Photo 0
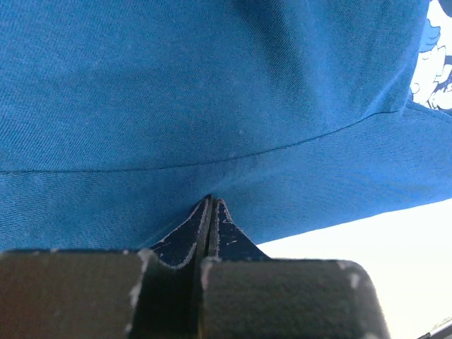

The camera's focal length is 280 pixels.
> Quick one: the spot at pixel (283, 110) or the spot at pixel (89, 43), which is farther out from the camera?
spot at pixel (283, 110)
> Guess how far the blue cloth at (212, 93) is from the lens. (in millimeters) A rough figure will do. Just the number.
116
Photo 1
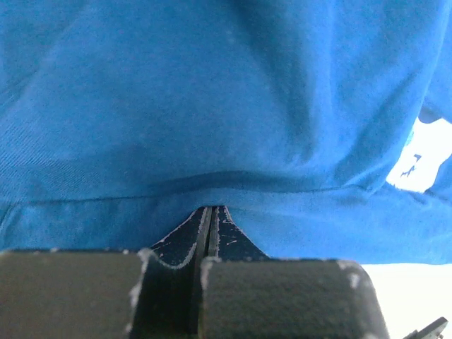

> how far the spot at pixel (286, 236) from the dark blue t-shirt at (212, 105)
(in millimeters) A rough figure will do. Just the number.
100
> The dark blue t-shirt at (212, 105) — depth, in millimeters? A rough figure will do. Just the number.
118
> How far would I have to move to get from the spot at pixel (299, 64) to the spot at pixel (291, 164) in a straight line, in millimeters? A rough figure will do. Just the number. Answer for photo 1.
51
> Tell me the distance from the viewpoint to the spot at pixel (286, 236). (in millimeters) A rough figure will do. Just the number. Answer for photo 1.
174
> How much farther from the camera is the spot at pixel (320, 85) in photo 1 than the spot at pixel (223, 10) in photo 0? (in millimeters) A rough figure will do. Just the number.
29
